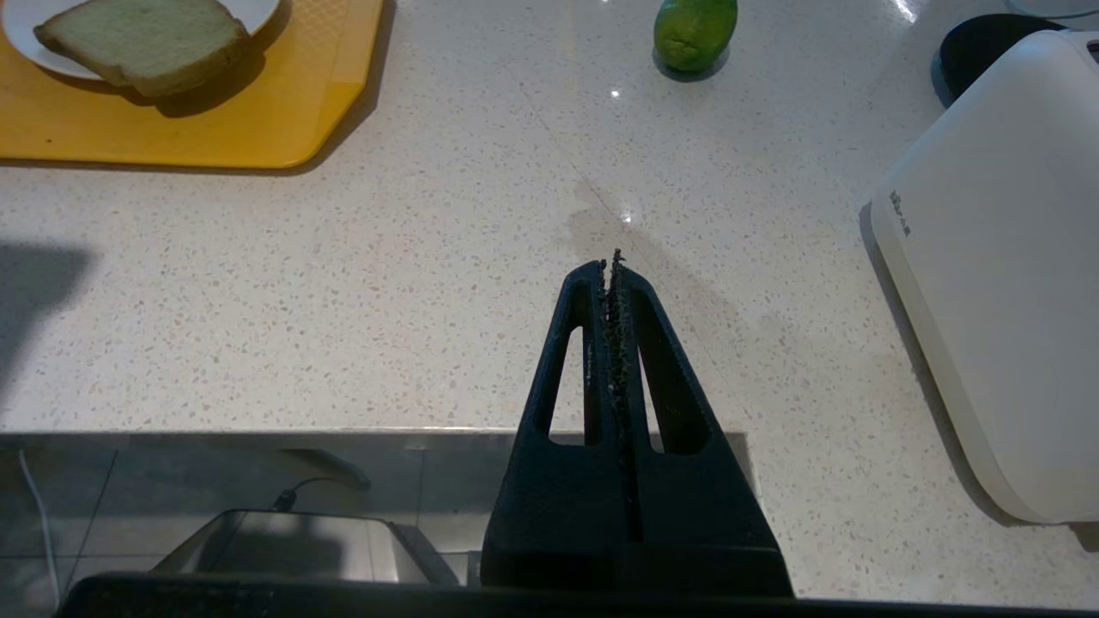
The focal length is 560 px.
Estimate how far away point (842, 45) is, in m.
0.512
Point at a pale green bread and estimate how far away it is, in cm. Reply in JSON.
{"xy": [158, 45], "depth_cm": 39.2}
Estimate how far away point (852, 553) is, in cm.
30.3
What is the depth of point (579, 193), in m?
0.403
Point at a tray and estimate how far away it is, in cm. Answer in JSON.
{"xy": [253, 121], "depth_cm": 41.4}
